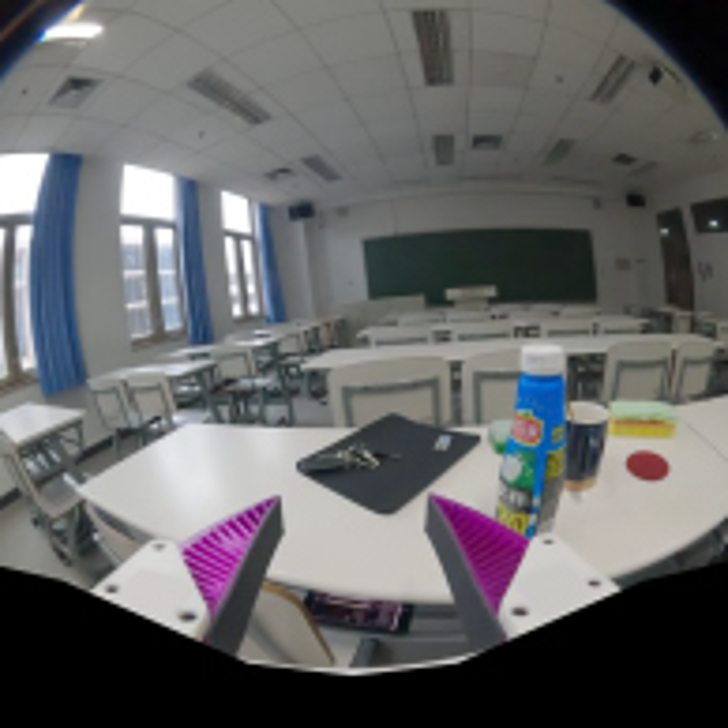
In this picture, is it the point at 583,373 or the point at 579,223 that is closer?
the point at 583,373

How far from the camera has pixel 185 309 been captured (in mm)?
3736

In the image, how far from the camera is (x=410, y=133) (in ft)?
10.479

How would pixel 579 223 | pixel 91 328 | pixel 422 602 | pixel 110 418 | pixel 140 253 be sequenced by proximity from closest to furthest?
pixel 422 602 < pixel 110 418 < pixel 91 328 < pixel 140 253 < pixel 579 223

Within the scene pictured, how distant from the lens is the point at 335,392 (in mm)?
1194

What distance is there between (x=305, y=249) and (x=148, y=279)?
10.736 feet

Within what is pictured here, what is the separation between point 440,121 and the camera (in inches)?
113.40

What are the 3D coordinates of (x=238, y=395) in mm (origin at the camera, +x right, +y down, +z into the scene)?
(-1122, 278, 2783)

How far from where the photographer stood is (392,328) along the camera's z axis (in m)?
2.398

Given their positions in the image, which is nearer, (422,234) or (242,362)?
(242,362)

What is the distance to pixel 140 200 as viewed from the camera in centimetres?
280.0

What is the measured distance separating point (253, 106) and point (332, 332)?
288.0 centimetres

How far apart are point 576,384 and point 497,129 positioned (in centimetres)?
334.7

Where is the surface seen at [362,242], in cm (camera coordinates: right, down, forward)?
(-2.3, -236.1, 605.8)

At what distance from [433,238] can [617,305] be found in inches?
156.72

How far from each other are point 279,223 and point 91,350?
4477mm

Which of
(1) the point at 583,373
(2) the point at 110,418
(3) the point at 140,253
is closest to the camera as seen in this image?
(1) the point at 583,373

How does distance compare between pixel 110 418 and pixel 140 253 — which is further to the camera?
pixel 140 253

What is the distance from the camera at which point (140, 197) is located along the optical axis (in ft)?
9.158

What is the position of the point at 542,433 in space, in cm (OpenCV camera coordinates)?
(15.0, 5.6, 24.2)

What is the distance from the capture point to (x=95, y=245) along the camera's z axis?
2253 millimetres

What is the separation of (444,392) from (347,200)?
5.771 m

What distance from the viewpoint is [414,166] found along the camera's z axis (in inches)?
171.97
